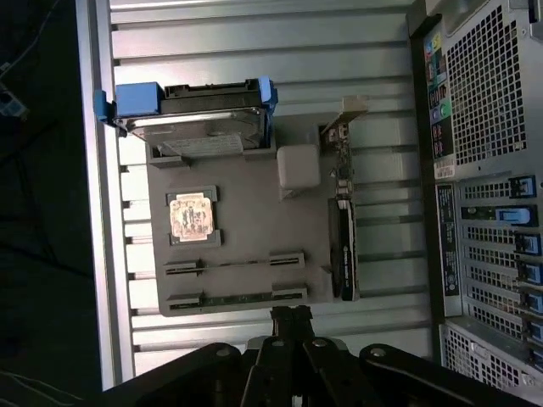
width of the grey post (centimeters):
2.8
depth order the square silver processor vs the hard drive - farther:
square silver processor
the upright expansion card at column 344, row 246–the hard drive at column 199, row 122 distance (centimeters):
15.9
